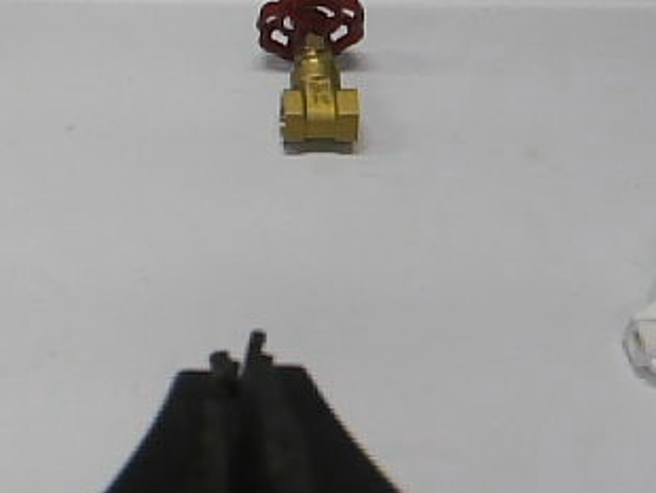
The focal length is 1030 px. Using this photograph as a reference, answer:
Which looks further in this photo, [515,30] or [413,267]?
[515,30]

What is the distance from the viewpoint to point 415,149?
482mm

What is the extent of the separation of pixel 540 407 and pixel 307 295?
9.8 centimetres

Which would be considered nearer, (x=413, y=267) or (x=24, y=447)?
(x=24, y=447)

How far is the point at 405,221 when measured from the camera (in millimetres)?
452

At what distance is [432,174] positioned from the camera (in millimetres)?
472

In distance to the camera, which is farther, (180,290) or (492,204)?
(492,204)

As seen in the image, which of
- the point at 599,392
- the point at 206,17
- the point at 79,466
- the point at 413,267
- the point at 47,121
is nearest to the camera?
the point at 79,466

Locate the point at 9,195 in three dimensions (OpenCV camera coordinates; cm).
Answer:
(-13.8, -2.2, 44.1)

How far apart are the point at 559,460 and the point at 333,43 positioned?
22.6 centimetres

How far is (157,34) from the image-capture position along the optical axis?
522 mm

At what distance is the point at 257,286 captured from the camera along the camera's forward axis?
42.1 centimetres

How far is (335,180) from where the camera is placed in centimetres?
46.5

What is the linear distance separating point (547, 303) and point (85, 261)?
0.188m

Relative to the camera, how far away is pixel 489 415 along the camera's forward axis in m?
0.392

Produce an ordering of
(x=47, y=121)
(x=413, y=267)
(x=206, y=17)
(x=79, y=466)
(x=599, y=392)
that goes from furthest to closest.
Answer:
(x=206, y=17), (x=47, y=121), (x=413, y=267), (x=599, y=392), (x=79, y=466)

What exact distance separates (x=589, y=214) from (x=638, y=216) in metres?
0.021

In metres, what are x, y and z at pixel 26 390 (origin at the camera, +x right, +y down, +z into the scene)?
(-0.111, 0.053, 0.379)

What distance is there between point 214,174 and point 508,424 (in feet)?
0.545

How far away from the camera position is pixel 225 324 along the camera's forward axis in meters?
0.407

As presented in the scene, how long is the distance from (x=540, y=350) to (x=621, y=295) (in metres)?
0.047

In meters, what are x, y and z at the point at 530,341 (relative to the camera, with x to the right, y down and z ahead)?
(0.078, 0.037, 0.416)

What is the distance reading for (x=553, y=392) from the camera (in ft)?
1.317
